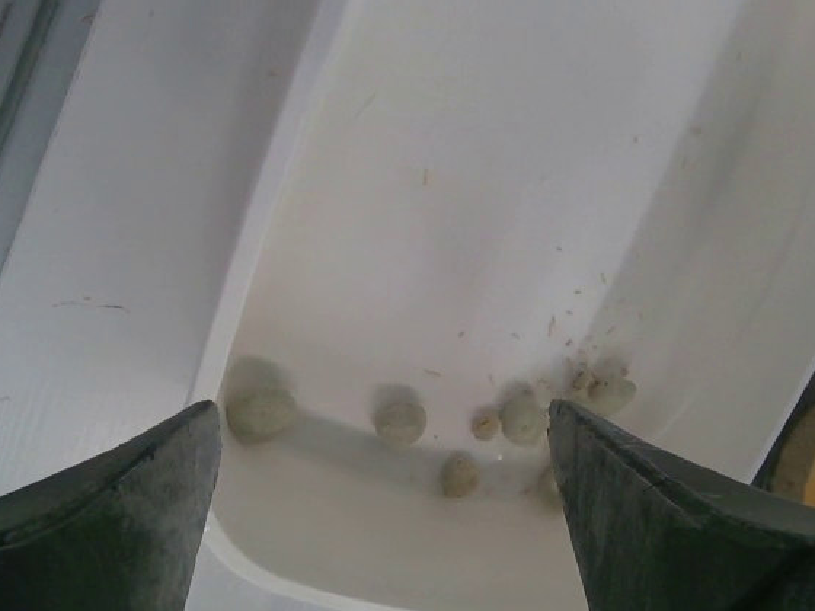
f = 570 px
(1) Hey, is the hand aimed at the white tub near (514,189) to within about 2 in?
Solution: no
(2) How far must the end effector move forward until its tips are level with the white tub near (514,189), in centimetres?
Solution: about 20 cm
